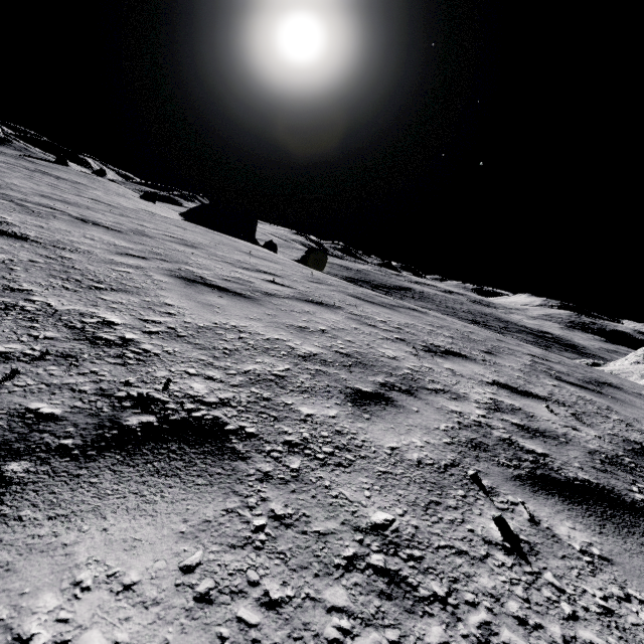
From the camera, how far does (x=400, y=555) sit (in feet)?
3.63

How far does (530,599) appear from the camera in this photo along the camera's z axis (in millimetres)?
1089

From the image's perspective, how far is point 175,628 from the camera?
0.75 metres

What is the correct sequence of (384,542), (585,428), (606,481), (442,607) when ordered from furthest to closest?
(585,428) → (606,481) → (384,542) → (442,607)

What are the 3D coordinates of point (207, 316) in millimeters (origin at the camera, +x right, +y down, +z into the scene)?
(-1058, -51, 2982)

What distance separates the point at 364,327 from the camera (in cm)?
450

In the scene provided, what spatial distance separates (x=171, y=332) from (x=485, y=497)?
2.22 meters

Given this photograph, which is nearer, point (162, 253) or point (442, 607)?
point (442, 607)

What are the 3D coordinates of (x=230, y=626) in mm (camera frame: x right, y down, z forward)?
(-221, 739, 782)

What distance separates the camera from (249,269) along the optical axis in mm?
6695

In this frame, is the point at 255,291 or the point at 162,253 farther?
the point at 162,253

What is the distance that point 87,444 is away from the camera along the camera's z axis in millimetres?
1185

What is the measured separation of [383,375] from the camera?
2.80m

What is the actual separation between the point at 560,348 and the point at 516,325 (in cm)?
965

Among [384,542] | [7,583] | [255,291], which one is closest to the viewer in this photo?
[7,583]

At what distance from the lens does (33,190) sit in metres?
9.44

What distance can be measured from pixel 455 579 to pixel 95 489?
47.9 inches

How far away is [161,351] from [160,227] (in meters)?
9.13

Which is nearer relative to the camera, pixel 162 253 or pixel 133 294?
pixel 133 294

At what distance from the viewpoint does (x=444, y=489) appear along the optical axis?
1.52 metres

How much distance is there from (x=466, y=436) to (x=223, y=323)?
7.02 ft

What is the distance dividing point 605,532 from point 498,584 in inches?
35.0

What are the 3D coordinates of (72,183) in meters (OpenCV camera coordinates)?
(-16.44, -9.13, 21.25)
